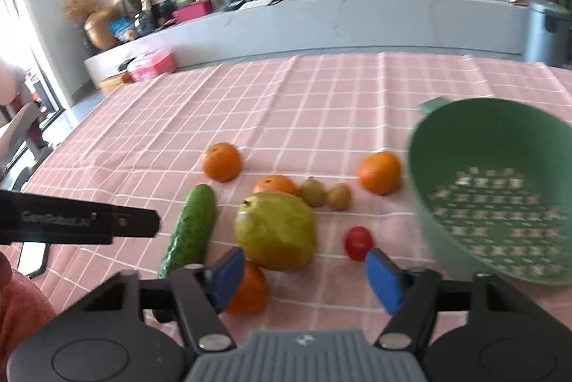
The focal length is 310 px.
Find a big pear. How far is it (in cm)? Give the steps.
Position in the image: (276, 231)
Edges: (234, 231), (317, 231)
Size in pixels = 317 - 234 = 83 px
Physical size ≈ 6.2 cm
Depth = focal length · physical size / size in pixels = 310 · 6.2 / 83 = 23.2 cm
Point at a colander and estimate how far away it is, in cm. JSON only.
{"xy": [515, 191], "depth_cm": 26.0}
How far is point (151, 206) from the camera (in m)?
0.334
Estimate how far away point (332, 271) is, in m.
0.243
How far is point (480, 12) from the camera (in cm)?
126.1
